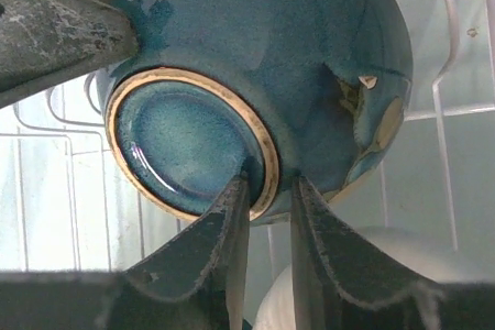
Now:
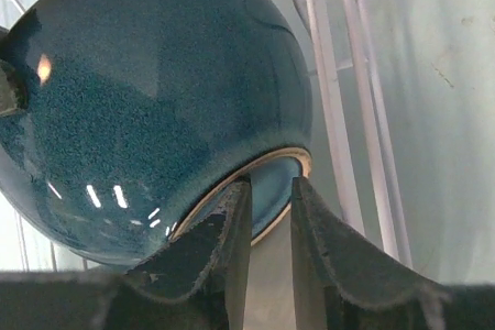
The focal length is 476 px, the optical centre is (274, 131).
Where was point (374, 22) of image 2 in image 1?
[494, 61]
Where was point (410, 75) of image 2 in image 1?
out of view
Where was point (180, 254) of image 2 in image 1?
on the gripper
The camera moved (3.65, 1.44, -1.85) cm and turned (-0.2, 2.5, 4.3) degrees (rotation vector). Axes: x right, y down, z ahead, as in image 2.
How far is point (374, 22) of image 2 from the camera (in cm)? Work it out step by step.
Same point in image 1: (494, 61)
Lens distortion: small
With the camera's turn undone = (494, 61) rotated by (0.2, -2.5, -4.3) degrees = (464, 45)
Shift in x = 464 - 374 = 90 px
Pixels from centre = 464 - 274 = 190 px
Depth = (focal length · move right - pixels from centre · move ahead) / shift = (476 · 3.65 - 190 · (-1.85)) / 90 = (1737.4 - (-351.5)) / 90 = 2088.9 / 90 = 23.2 cm
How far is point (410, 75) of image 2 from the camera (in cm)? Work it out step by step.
Same point in image 1: out of view, so can't triangulate
Depth by eye ≈ 22.3 cm
